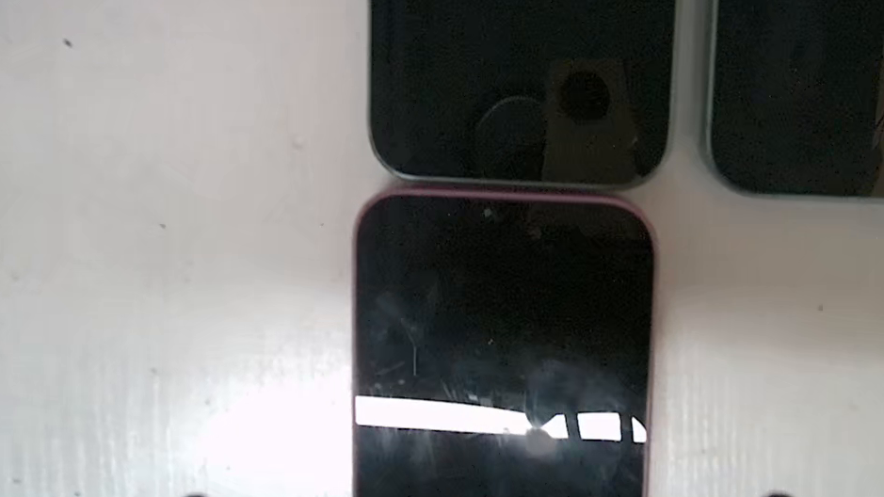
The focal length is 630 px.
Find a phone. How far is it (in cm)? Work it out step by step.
Location: (506, 286)
Edge pixels: (354, 470), (644, 476)
Size in pixels = sqrt((644 - 354)^2 + (476 - 470)^2) = 290 px
True size ≈ 7.1 cm
Depth = focal length * true size / size in pixels = 630 * 7.1 / 290 = 15.4 cm
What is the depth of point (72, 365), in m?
0.174
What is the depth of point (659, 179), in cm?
15.0
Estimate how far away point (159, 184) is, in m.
0.167
